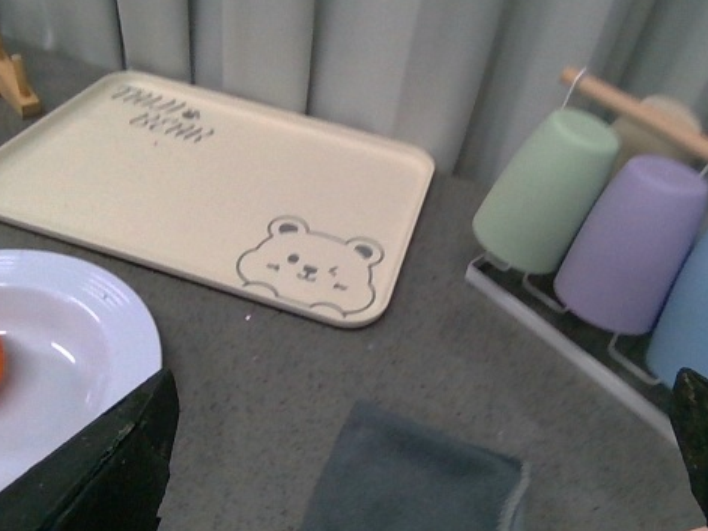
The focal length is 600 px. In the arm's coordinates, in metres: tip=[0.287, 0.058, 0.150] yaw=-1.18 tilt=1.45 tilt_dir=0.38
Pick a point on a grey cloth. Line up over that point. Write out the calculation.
Grey cloth: at (402, 516)
Spot straight below the gripper: below the image
Gap right in the image: about 0.048 m
Gap up in the image: about 0.116 m
Image right, in the arm's axes = (cos(yaw), sin(yaw)) = (cos(-1.18), sin(-1.18)) = (0.381, -0.925)
Image up, in the arm's axes = (-sin(yaw), cos(yaw)) = (0.925, 0.381)
Move = gap right * image right + gap up * image up = 0.048 * (0.381, -0.925) + 0.116 * (0.925, 0.381) = (0.126, 0.000) m
Target = tip + move = (0.287, 0.058) + (0.126, 0.000) = (0.413, 0.058) m
Distance to move = sqrt(0.126^2 + 0.000^2) = 0.126 m
Already lined up (within 0.02 m)? 0.126 >= 0.02, so no
